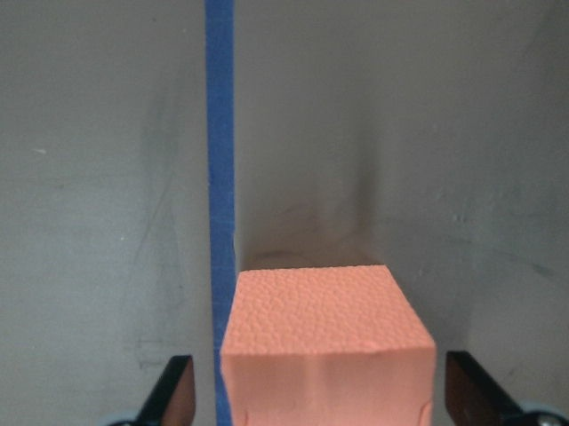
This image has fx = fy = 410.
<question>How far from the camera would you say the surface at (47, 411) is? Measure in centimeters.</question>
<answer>Around 18.6 centimeters.</answer>
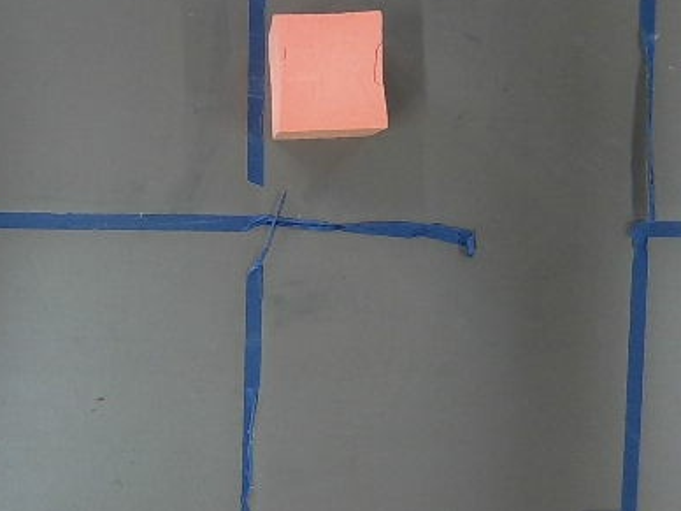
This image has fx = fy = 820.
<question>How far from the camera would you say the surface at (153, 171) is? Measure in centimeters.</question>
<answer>Around 48.4 centimeters.</answer>
